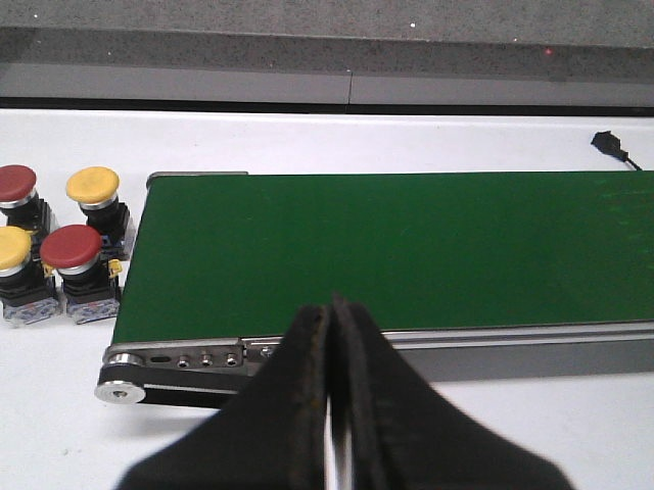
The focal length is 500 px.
From the look of it, the spot at pixel [584, 225] is 0.388 m from the camera.
The actual distance between the spot at pixel [100, 20] and the spot at pixel [449, 368] is close to 0.466 m.
The spot at pixel [449, 368] has a depth from the camera of 0.376 m.
